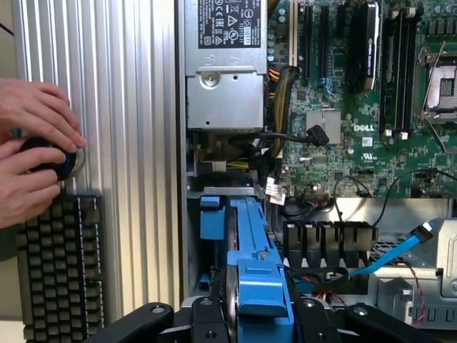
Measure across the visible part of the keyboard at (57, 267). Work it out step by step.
Physical size ≈ 12.1 cm
Endpoints: (19, 270), (101, 265)
Apparent size = √((101 − 19)² + (270 − 265)²) = 82 px
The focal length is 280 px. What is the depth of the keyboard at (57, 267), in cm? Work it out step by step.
Distance = focal length × physical size / apparent size = 280 × 12.1 / 82 = 41.3 cm
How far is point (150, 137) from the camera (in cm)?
40.9
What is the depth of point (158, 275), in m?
0.428
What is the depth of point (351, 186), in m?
0.378
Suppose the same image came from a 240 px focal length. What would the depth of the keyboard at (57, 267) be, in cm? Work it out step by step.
Distance = focal length × physical size / apparent size = 240 × 12.1 / 82 = 35.4 cm
